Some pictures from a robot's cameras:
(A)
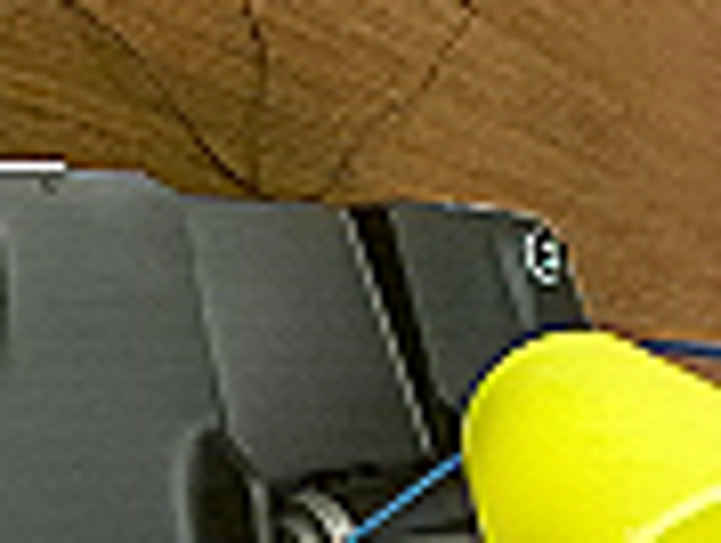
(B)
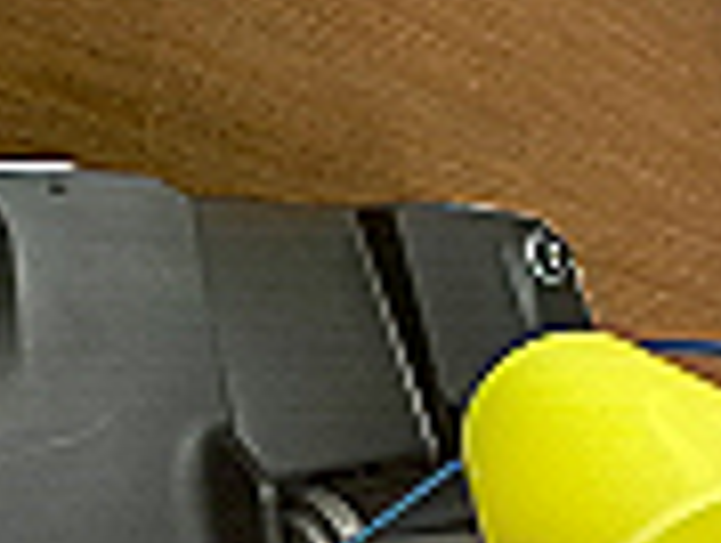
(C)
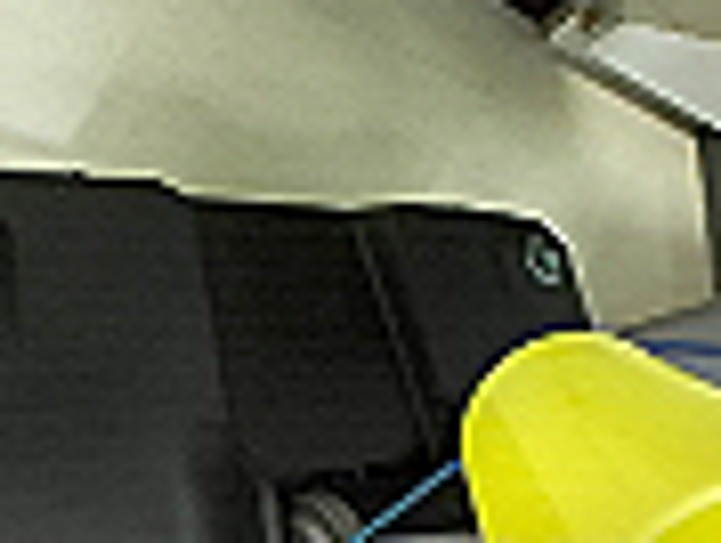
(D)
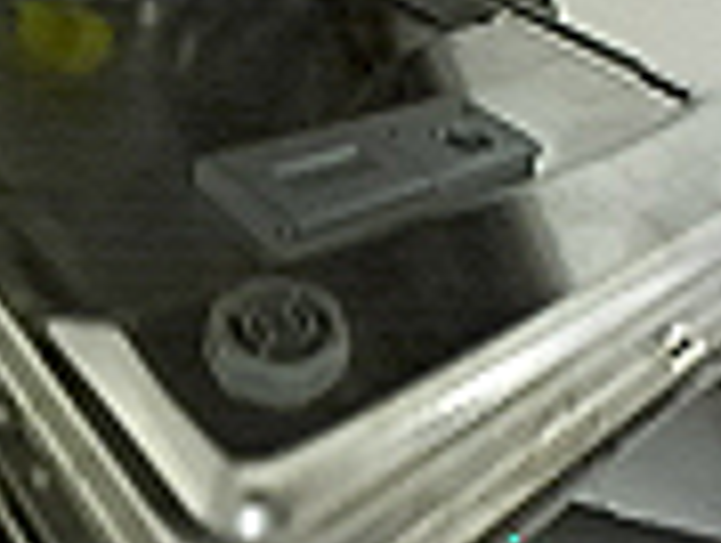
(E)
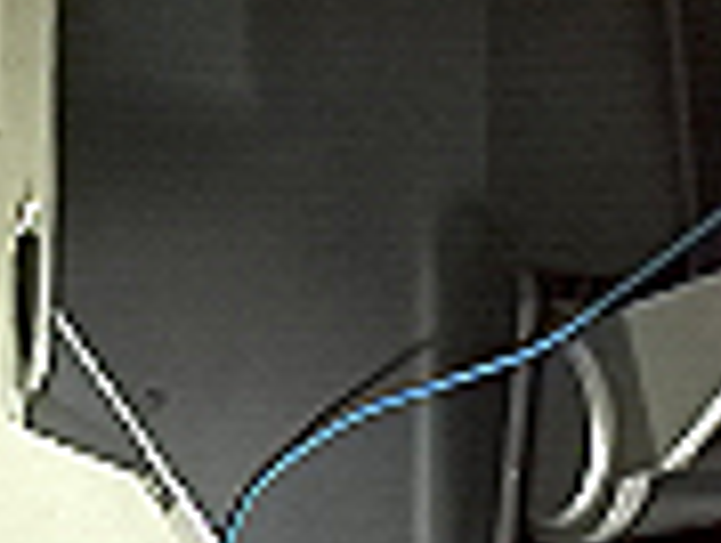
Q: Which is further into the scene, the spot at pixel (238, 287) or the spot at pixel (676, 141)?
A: the spot at pixel (676, 141)
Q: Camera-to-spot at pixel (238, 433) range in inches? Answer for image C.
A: 20.3 in
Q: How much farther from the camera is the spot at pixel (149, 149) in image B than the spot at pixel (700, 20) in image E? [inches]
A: 7.5 in
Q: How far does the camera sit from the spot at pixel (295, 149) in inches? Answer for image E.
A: 14.6 in
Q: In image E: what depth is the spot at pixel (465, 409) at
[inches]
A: 14.8 in
